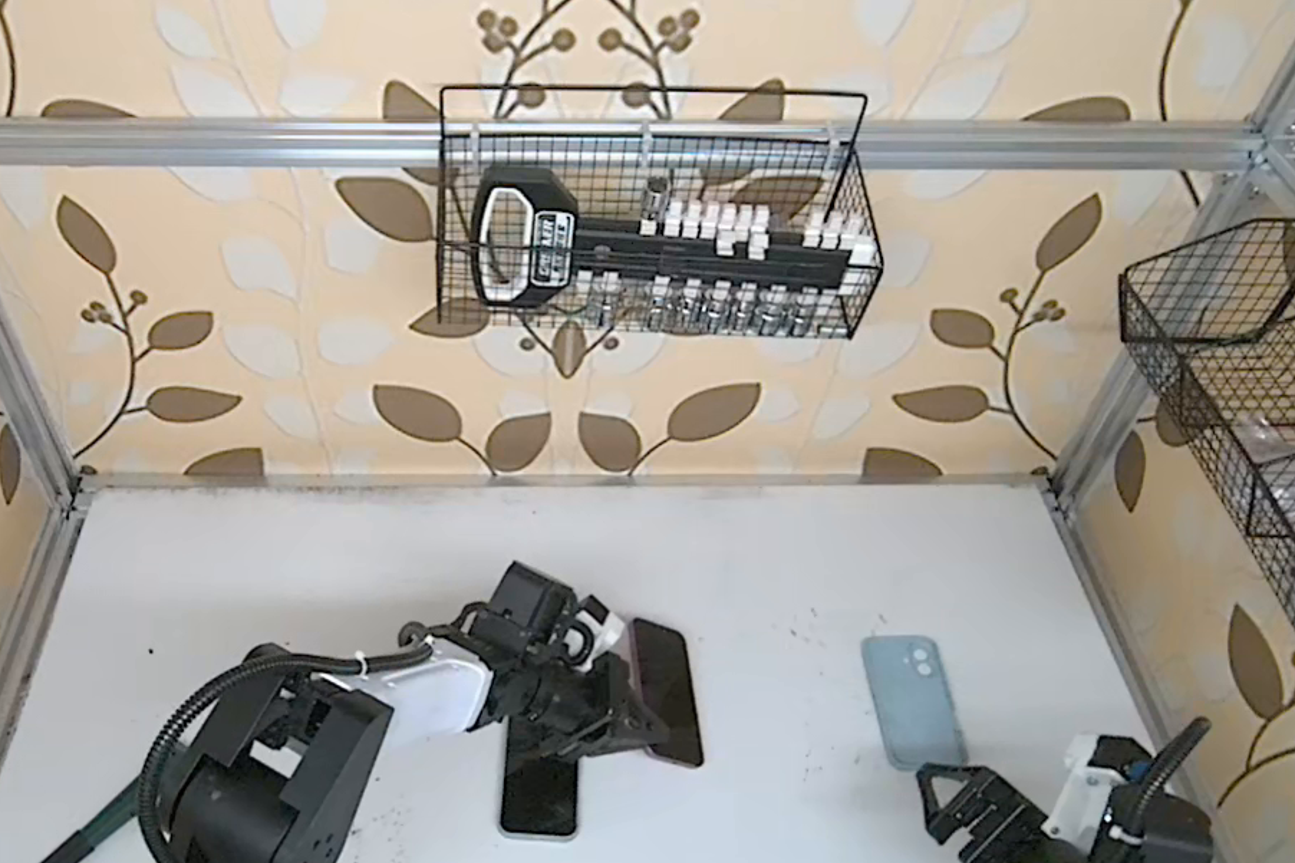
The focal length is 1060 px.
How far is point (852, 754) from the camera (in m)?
1.00
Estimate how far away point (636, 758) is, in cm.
96.4
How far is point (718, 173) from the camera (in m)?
0.94
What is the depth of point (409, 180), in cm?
97.4
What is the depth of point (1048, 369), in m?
1.14
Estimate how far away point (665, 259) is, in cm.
84.7
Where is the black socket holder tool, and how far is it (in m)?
(530, 246), 0.852 m
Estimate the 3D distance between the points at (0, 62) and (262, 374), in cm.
36.8
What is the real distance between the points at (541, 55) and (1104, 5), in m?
0.46
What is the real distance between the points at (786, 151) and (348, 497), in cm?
58.9
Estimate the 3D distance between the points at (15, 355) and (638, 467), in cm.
69.8
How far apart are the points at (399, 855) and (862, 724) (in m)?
0.46
